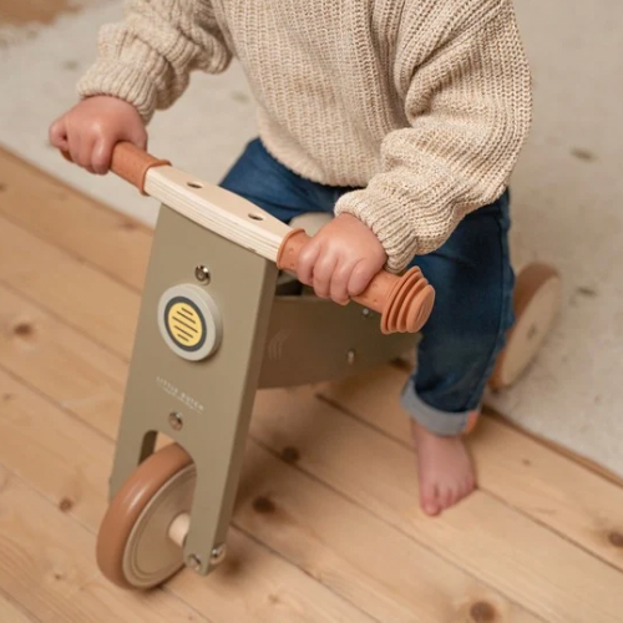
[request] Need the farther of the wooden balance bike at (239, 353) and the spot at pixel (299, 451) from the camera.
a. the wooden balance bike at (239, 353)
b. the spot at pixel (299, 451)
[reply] b.
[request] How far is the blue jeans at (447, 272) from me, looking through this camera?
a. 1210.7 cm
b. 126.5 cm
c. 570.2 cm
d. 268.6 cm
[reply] b.
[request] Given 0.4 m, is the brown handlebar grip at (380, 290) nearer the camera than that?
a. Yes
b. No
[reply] b.
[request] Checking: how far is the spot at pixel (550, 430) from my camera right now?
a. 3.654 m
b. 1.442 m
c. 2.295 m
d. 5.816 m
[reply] b.
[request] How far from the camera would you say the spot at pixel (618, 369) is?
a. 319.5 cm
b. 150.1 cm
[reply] b.
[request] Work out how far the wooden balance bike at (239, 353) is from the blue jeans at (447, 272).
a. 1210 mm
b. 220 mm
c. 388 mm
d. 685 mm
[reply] b.
